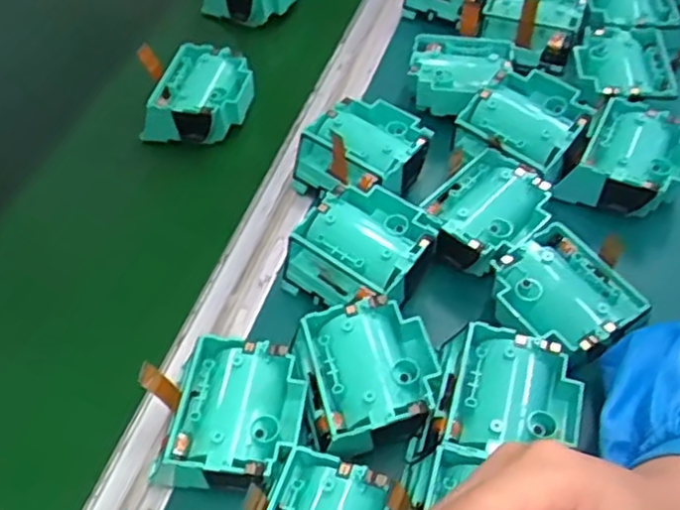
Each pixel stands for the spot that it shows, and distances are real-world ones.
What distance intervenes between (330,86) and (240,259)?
18.3cm

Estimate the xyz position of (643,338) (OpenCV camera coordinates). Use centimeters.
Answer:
(15.4, 4.3, 35.4)

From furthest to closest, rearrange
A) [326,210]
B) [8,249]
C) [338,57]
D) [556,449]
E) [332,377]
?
[8,249] > [338,57] > [326,210] > [332,377] > [556,449]

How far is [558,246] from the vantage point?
1.390ft

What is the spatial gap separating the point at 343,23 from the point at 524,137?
280 millimetres

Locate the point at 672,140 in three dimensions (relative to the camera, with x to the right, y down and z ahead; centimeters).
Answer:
(22.2, -7.7, 46.6)

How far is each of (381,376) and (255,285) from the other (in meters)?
0.12

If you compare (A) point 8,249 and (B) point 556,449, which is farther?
(A) point 8,249

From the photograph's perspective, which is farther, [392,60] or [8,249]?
[8,249]

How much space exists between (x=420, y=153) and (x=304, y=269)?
113 mm

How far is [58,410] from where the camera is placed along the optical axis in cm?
78.9

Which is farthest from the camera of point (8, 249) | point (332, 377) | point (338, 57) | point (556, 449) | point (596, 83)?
point (8, 249)

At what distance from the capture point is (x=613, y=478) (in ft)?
0.70

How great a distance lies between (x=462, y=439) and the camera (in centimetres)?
35.4

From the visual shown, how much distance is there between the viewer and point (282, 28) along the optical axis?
63.3 cm

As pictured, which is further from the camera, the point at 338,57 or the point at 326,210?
the point at 338,57

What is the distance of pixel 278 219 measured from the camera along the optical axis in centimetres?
48.4

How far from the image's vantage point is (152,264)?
737 mm

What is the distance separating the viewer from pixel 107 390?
793mm

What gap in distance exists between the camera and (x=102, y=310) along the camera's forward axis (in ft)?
2.50

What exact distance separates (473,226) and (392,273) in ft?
0.20

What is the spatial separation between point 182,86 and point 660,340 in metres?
0.38

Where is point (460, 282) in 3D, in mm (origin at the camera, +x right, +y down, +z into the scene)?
(77, 17, 445)
